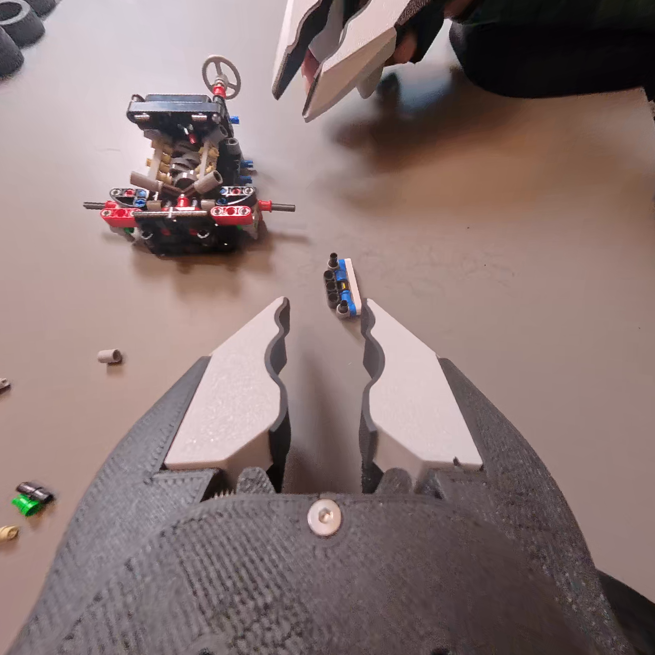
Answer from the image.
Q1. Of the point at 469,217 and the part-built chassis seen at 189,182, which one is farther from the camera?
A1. point at 469,217

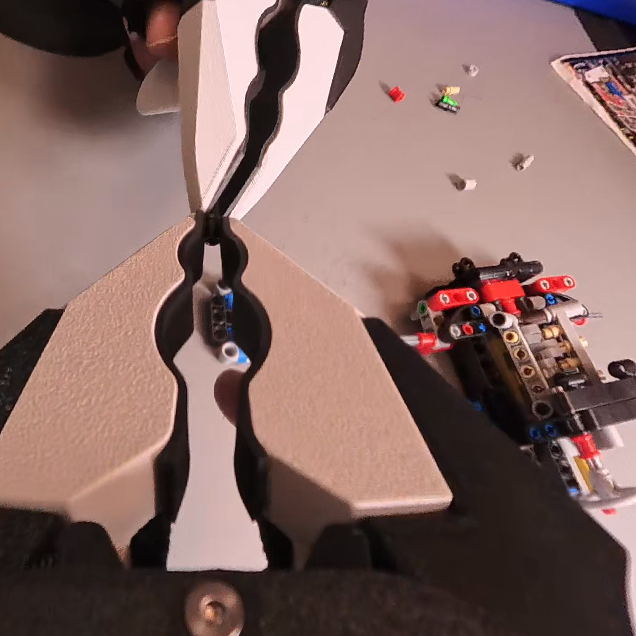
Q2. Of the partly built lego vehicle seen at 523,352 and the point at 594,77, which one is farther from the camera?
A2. point at 594,77

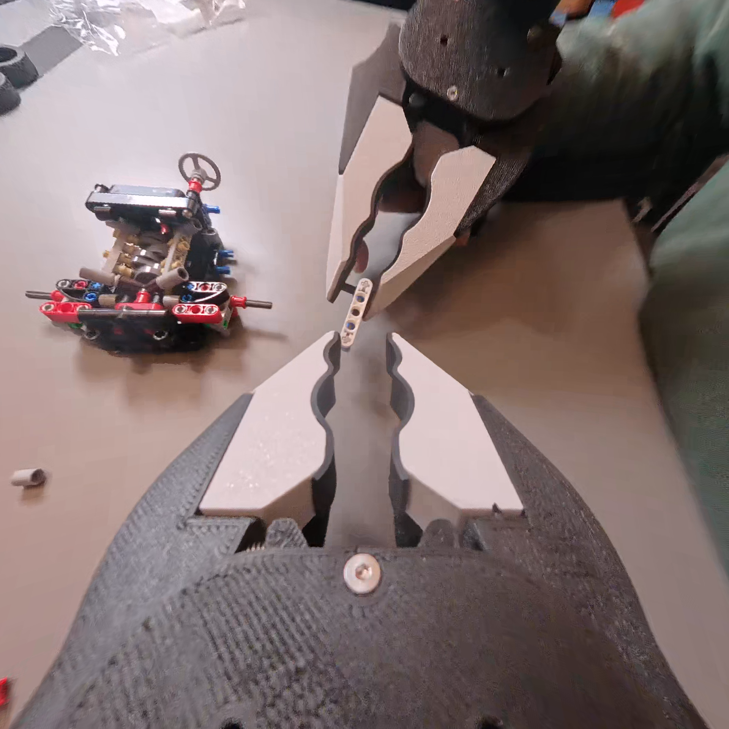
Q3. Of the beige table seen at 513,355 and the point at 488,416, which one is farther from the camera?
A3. beige table seen at 513,355

